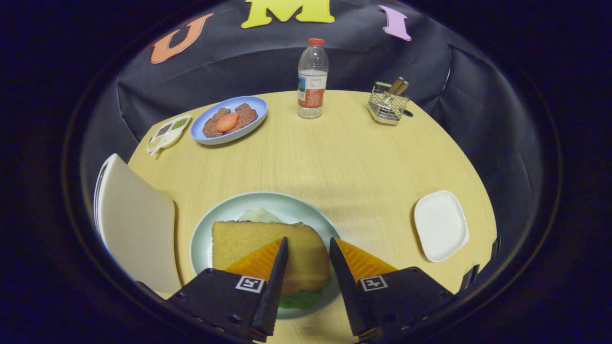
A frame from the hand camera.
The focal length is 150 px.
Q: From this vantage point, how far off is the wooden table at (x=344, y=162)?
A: 27.3 cm
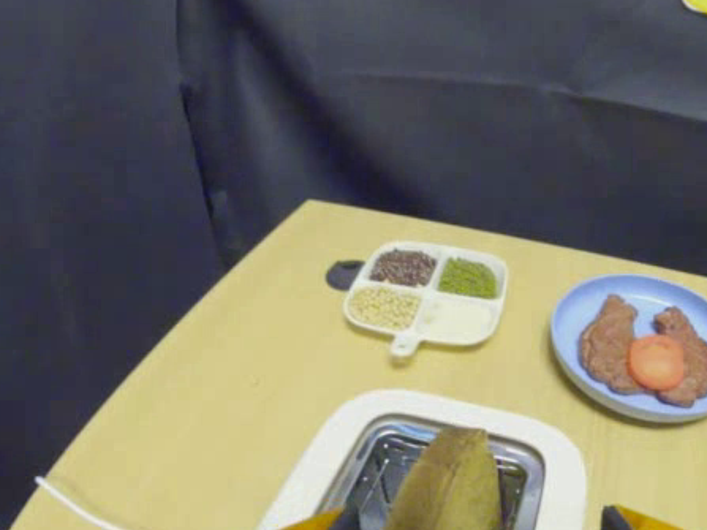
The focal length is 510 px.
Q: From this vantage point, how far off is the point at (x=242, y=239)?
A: 90.2 cm
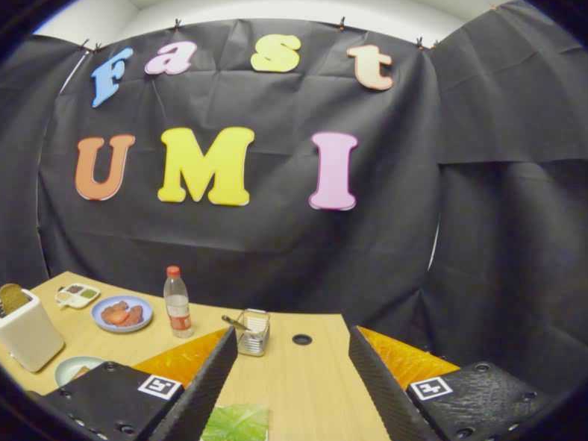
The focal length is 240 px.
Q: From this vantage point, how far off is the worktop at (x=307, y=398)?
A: 34.4 cm
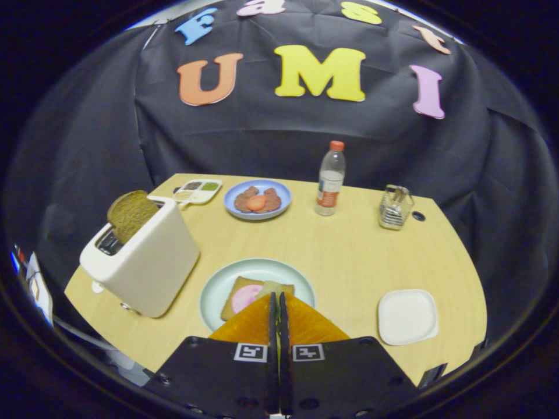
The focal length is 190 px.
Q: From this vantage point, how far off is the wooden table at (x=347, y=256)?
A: 39.5 cm
